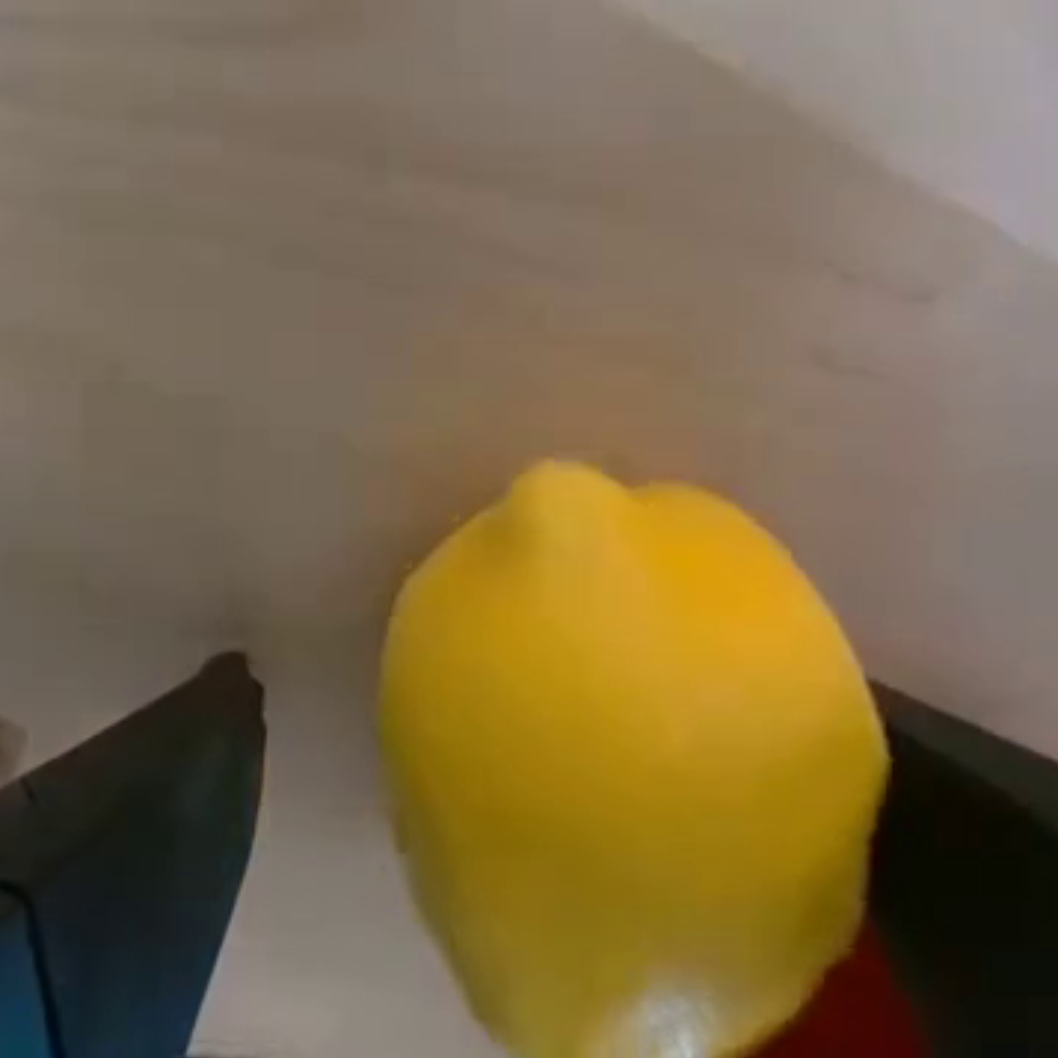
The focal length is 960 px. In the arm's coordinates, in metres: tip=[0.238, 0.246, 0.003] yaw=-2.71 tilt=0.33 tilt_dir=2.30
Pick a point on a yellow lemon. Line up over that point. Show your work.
Yellow lemon: pixel (632, 754)
Where the gripper would land: (555, 702)
Error right in the image ≈ 0.000 m
Error up in the image ≈ 0.022 m (measured in the arm's xy plane; from this camera angle, the point appears below the landing spot)
Image right, in the arm's axes = (cos(yaw), sin(yaw)) = (cos(-2.71), sin(-2.71)) = (-0.908, -0.418)
Image up, in the arm's axes = (-sin(yaw), cos(yaw)) = (0.418, -0.908)
Move = error right × image right + error up × image up = 0.000 × (-0.908, -0.418) + 0.022 × (0.418, -0.908) = (0.009, -0.020) m
Target = tip + move = (0.238, 0.246) + (0.009, -0.020) = (0.247, 0.226) m
Length of the move = √(0.009² + (-0.020)²) = 0.022 m
Lined up before moving (within 0.02 m)? 0.022 ≥ 0.02, so no
